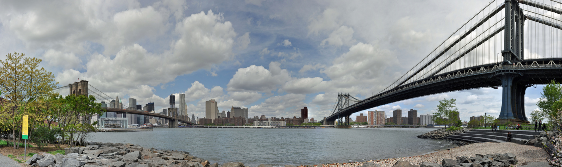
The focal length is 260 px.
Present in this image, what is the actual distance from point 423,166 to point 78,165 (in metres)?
16.1

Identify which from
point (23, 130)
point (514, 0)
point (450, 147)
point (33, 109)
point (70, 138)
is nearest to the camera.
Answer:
point (23, 130)

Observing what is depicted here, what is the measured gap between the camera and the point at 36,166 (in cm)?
1252

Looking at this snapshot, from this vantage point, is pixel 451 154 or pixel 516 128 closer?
pixel 451 154

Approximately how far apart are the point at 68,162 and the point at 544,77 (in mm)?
60038

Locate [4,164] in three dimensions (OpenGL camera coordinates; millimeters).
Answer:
(-12704, -3723, -12086)

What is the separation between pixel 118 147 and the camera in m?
23.8

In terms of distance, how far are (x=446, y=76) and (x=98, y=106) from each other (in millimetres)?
61153

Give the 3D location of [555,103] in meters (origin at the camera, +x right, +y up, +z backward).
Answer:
(27.26, -1.95, -26.19)

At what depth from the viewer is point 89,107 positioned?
2673 cm

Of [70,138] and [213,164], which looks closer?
[213,164]

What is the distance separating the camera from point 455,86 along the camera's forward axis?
55.4 m

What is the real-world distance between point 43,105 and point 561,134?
2908 cm

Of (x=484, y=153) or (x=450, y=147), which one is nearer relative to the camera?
(x=484, y=153)

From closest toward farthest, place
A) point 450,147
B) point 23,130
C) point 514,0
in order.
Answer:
point 23,130
point 450,147
point 514,0

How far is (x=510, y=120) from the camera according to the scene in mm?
38625

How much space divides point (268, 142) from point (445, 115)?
42750 mm

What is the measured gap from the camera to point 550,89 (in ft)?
117

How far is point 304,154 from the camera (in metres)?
25.9

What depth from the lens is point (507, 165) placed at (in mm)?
13383

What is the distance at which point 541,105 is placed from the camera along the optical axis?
121 feet

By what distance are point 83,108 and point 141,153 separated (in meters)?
10.9

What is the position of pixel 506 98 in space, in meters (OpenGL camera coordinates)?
(34.11, -2.25, -39.81)
